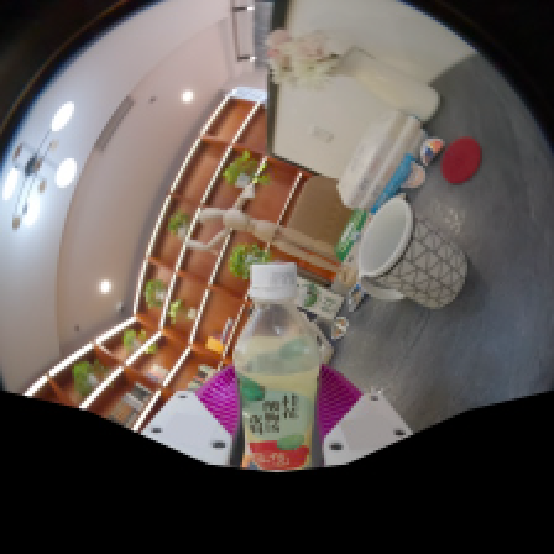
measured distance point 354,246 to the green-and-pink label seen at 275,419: 24.8 cm
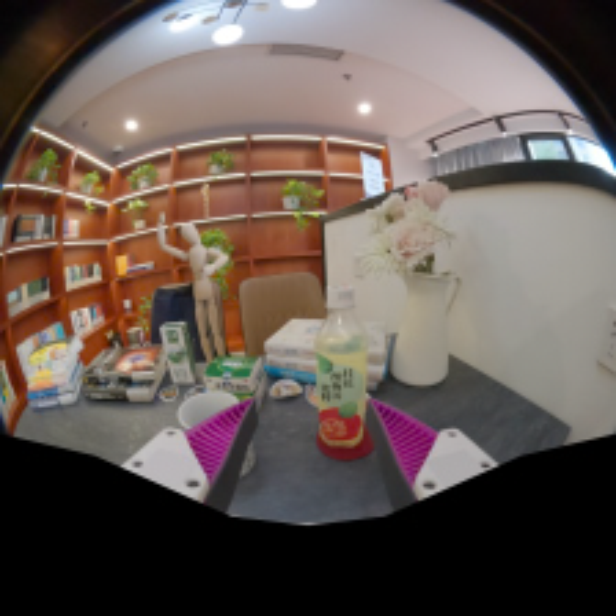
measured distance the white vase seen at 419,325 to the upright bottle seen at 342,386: 22.9 cm
